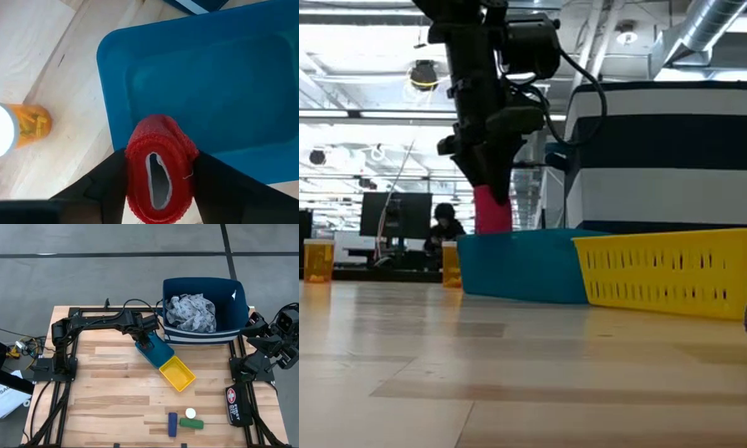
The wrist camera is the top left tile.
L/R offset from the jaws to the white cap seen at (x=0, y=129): 117 mm to the left.
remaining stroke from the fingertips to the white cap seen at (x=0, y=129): 49 mm.
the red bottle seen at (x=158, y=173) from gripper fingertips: 22 mm.
